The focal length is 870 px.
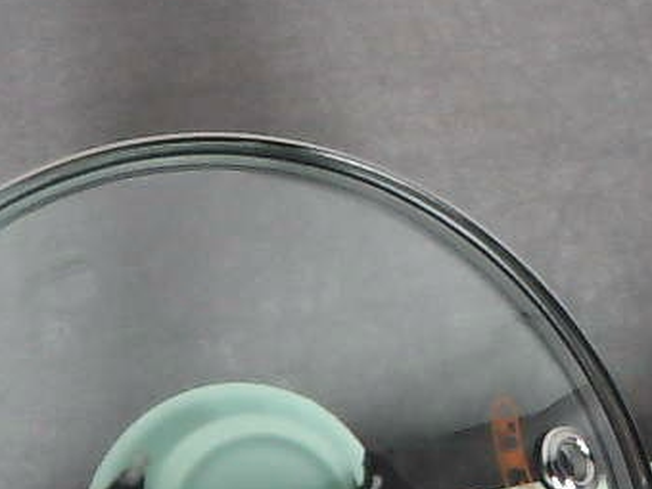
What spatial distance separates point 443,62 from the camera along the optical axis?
19.04 inches

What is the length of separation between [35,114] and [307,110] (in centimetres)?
14.1

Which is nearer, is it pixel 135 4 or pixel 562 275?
pixel 562 275

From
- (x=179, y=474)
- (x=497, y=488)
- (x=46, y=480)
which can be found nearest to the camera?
(x=179, y=474)

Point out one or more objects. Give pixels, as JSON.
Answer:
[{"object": "lid", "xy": [200, 302]}]

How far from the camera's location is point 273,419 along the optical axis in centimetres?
11.5

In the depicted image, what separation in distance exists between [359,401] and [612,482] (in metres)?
0.198

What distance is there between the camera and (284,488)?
0.110m

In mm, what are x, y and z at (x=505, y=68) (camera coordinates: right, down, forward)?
(96, -95, 486)

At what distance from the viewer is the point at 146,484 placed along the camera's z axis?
11.1cm

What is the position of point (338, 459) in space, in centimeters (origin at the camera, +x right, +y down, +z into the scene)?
(0.2, 2.8, 11.4)

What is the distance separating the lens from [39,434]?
0.366 meters

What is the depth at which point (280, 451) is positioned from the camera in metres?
0.112

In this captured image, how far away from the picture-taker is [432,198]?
181 mm

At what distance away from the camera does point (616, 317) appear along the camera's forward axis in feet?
1.430

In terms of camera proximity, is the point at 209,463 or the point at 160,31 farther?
the point at 160,31

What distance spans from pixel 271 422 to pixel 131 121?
14.01 inches

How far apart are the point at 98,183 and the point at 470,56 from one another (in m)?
0.353
